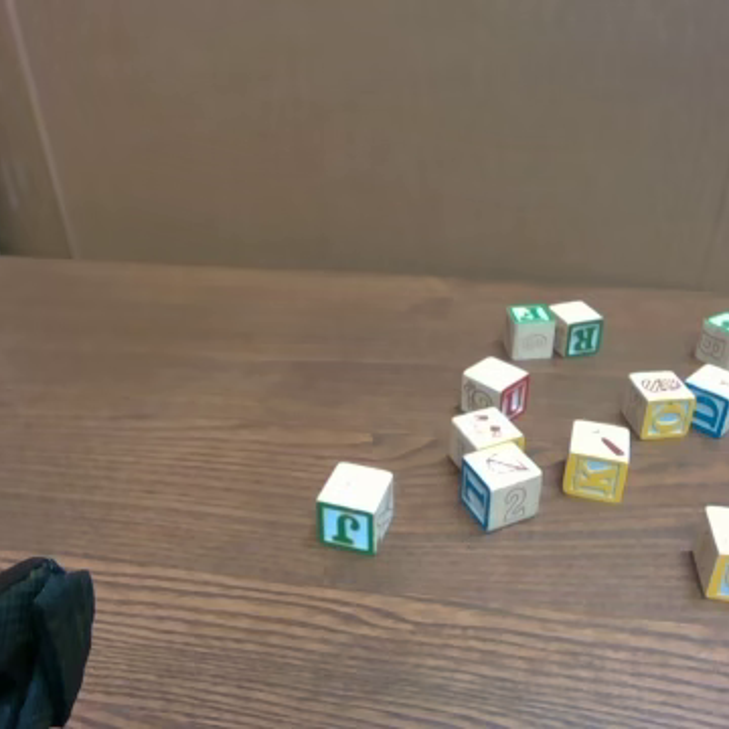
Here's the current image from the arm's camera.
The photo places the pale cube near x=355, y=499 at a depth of 12 inches.
